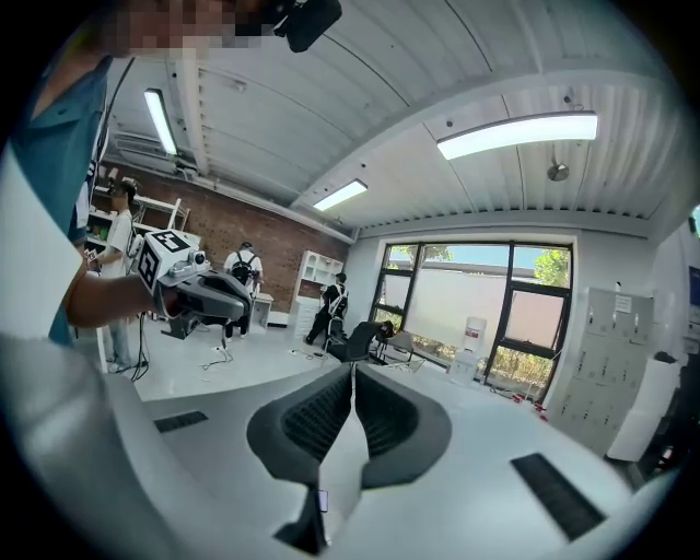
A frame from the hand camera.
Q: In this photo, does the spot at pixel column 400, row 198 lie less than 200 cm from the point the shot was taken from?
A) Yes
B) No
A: B)
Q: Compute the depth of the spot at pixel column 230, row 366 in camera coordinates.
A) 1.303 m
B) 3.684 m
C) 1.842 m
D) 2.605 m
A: C)
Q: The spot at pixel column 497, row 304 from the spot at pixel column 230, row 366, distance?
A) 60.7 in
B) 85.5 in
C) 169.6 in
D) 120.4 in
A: C)
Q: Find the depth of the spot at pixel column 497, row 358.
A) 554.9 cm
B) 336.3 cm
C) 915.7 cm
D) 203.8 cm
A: D)
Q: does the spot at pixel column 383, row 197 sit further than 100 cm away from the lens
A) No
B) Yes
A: B)
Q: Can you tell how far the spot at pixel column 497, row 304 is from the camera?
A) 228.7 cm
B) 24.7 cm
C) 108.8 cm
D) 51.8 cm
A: A)
